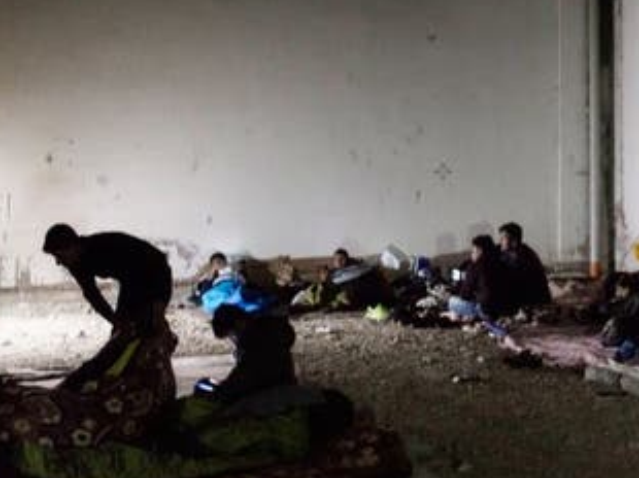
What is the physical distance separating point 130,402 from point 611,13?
8267mm

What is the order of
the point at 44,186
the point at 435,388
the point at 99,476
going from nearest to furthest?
the point at 99,476 → the point at 435,388 → the point at 44,186

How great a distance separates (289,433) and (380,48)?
7192 mm

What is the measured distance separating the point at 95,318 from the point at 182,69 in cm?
250

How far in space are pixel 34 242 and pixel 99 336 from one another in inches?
79.6

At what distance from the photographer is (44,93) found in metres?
12.1

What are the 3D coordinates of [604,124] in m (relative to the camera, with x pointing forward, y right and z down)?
(13.08, 2.87, -1.15)

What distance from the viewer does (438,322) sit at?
1051 centimetres

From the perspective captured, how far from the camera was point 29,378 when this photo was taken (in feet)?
28.9

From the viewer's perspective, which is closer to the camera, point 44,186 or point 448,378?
point 448,378

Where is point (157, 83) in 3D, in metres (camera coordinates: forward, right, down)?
(12.24, -1.48, -1.43)

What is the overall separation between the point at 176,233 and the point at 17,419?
21.5ft

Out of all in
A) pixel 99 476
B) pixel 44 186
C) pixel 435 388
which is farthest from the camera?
pixel 44 186

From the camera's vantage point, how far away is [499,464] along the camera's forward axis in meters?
6.39

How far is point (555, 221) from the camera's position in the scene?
1318 cm

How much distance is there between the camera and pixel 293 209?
41.5 ft

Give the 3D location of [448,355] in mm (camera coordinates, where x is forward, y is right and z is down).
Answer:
(9246, 902, 814)

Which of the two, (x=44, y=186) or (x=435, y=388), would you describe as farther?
(x=44, y=186)

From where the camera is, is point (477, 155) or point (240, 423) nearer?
point (240, 423)

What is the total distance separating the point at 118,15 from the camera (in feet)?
39.7

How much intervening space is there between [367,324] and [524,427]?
12.3 ft

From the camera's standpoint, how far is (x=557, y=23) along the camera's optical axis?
13.0 metres

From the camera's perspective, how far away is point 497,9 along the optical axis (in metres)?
12.9
